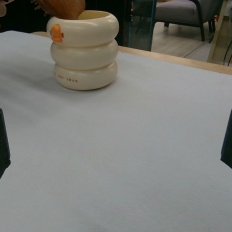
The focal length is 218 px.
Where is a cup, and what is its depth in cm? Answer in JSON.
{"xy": [85, 49], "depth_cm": 30.1}
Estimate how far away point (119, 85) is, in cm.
35.3
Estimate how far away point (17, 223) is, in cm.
16.3
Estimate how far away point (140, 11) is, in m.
1.740
